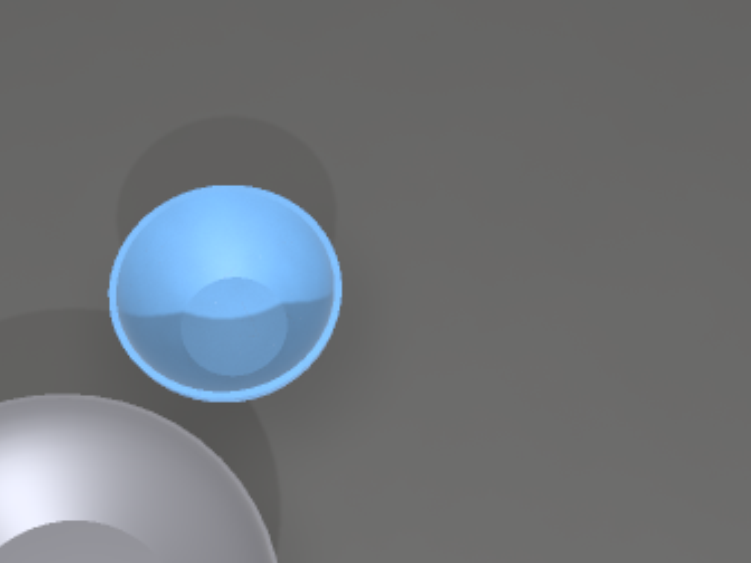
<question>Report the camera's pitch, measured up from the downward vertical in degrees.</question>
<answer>24</answer>
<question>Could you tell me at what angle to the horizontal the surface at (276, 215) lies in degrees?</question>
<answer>73</answer>
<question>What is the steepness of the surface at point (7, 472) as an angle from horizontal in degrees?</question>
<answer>39</answer>
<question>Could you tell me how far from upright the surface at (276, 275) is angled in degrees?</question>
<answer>40</answer>
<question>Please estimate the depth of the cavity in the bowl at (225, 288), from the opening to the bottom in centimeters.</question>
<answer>3.8</answer>
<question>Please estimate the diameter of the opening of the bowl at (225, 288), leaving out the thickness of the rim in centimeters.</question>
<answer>8.2</answer>
